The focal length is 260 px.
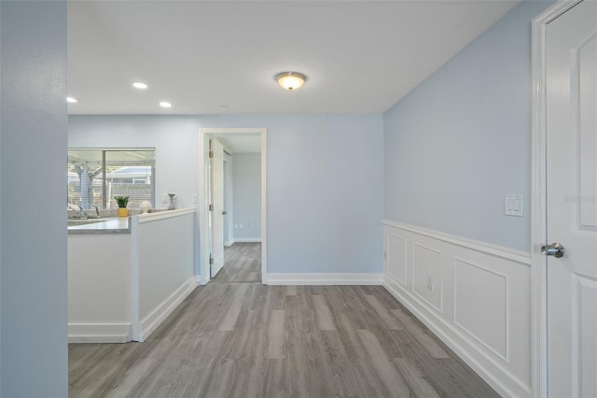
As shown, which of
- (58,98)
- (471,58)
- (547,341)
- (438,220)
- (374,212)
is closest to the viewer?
(58,98)

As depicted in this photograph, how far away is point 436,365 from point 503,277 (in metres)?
0.78

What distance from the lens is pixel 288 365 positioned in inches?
72.1

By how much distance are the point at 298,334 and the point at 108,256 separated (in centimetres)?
171

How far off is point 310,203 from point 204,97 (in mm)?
1817

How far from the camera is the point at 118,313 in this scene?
213 centimetres

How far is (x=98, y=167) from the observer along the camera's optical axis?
3.72m

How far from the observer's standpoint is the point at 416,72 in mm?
2293

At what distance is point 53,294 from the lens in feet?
3.54

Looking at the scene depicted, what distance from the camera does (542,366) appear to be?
1.34 metres

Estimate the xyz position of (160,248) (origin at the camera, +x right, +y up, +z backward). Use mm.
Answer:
(-1378, -490, -2576)

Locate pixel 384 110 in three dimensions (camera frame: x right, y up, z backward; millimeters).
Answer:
(1130, 1155, -3369)

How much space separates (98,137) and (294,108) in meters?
2.73

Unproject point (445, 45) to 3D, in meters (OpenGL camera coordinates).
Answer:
(1.08, 1.12, -1.88)

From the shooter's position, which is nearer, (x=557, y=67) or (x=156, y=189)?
(x=557, y=67)

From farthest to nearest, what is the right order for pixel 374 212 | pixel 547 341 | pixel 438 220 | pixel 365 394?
pixel 374 212 > pixel 438 220 > pixel 365 394 > pixel 547 341

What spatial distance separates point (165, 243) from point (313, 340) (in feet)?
5.76

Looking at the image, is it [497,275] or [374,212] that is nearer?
[497,275]

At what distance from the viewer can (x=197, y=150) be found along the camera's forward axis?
3525 mm

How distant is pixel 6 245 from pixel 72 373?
4.82 feet

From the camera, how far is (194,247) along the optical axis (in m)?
3.51

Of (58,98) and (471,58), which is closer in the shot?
(58,98)

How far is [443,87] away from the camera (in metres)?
2.17
